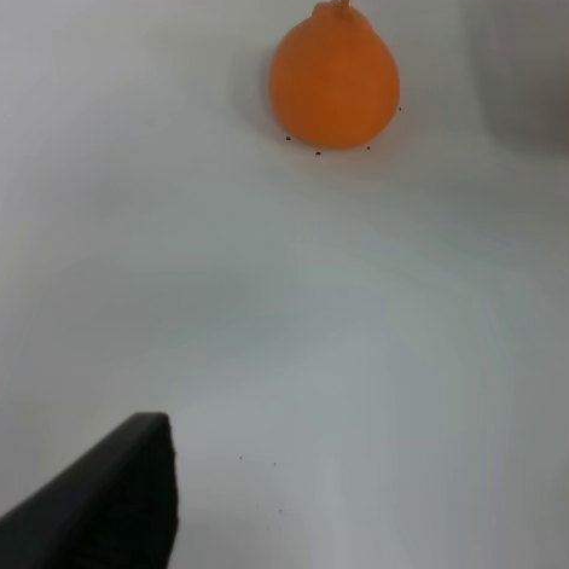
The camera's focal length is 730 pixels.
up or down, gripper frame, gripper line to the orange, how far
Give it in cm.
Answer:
up 1.7
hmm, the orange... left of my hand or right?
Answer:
left
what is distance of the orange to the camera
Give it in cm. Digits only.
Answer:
43.5
